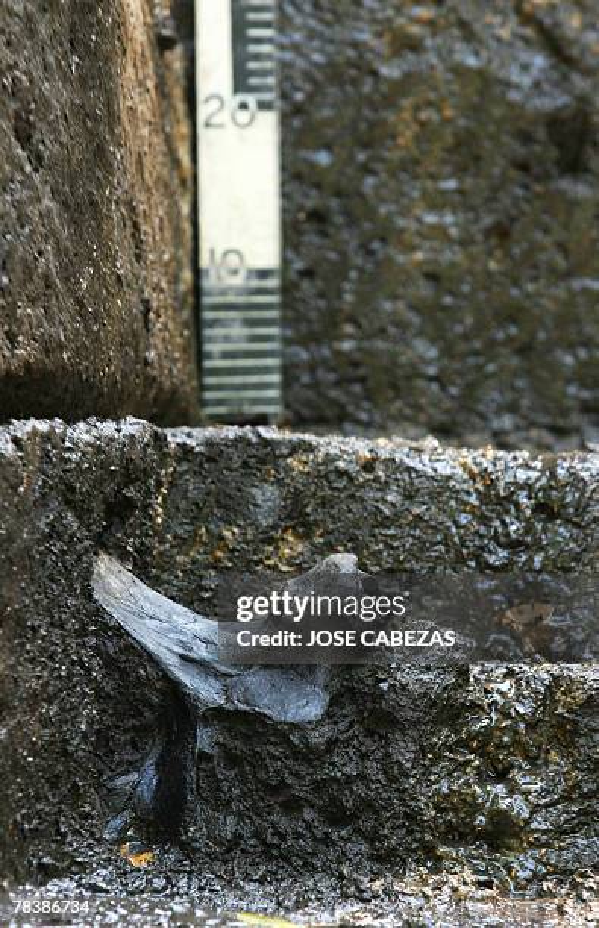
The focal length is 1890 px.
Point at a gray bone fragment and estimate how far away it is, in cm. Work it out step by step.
Location: (199, 651)
Opposite edges: (93, 587), (323, 714)
Span in pixels = √((323 - 93)² + (714 - 587)²) = 263 px
Real span ≈ 15.0 cm
Distance from the camera = focal length · real span / span in pixels = 1890 · 15.0 / 263 = 107.8 cm
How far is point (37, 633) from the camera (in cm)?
99.9
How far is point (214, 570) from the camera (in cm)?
125.0
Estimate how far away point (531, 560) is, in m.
1.260
